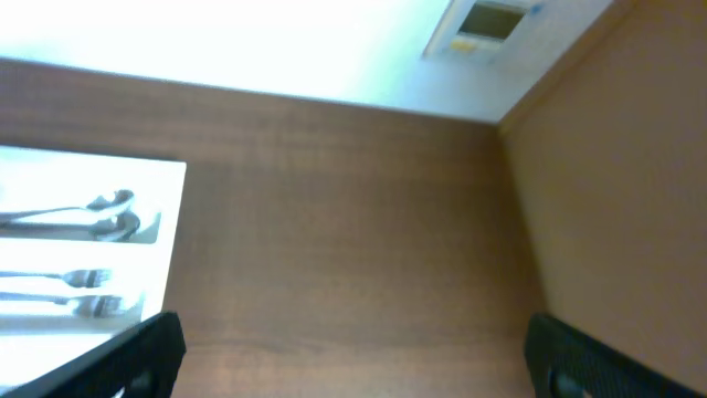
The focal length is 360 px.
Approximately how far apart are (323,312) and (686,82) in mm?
532

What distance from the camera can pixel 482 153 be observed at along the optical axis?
688 mm

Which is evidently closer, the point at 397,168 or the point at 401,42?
the point at 401,42

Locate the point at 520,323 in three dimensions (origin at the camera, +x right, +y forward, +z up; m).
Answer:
(0.267, 0.557, -0.196)

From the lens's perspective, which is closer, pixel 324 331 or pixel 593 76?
pixel 324 331

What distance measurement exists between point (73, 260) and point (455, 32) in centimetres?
59.0

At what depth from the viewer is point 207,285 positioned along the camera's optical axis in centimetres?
46.5

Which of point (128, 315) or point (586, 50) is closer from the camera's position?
point (128, 315)

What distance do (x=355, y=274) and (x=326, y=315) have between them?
71mm

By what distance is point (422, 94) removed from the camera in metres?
0.650

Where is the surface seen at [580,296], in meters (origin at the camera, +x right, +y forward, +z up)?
(0.351, 0.542, -0.151)

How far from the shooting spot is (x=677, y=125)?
432 millimetres

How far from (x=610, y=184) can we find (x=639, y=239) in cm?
8.5

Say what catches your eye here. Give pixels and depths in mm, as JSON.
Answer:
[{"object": "wooden side panel", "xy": [619, 199], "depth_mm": 497}, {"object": "container", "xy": [167, 231], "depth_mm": 448}]

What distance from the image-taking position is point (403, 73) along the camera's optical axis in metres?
0.601

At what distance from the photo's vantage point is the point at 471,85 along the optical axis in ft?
2.080

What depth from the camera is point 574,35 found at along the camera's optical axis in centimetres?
53.9

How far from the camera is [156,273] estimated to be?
433mm
